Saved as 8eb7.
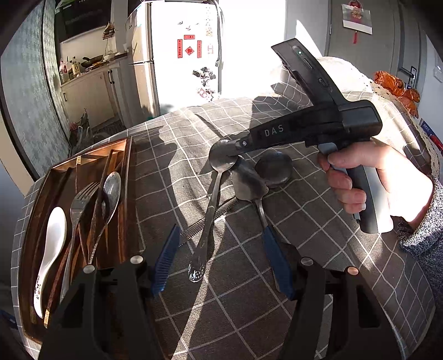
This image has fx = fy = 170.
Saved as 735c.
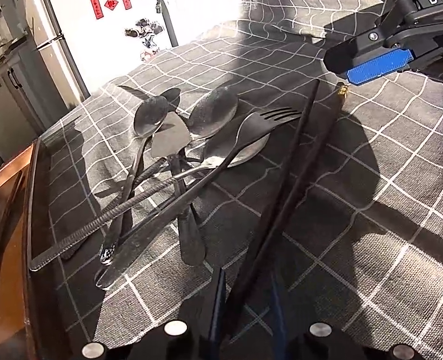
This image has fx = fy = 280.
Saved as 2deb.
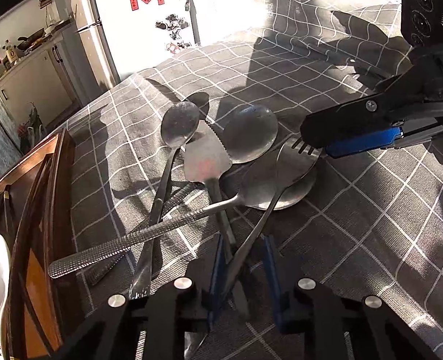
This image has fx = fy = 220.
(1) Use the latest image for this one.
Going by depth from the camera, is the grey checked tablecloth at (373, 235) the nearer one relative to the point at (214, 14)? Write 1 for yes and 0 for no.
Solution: 1
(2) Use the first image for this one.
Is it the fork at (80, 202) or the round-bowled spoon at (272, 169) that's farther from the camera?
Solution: the round-bowled spoon
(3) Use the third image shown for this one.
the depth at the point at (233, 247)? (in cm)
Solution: ~12.9 cm
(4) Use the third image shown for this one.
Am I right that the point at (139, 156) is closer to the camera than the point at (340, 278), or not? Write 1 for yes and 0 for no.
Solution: 0
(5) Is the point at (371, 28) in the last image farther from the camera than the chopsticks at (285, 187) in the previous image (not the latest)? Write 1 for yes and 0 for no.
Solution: 1
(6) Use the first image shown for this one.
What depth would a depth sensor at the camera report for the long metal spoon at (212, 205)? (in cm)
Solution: ~17.7 cm
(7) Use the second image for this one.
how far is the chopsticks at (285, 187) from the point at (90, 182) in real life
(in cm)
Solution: ~16.5 cm
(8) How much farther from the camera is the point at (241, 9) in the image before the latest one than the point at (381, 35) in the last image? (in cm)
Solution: 28.7 cm
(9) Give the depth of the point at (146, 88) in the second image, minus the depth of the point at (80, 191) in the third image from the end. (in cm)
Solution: 19.9 cm
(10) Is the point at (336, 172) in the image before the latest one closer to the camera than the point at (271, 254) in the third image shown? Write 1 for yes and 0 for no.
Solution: 0
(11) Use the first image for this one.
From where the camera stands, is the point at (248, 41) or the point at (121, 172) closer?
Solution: the point at (121, 172)
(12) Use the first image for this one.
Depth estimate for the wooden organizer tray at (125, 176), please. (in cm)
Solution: ~17.0 cm
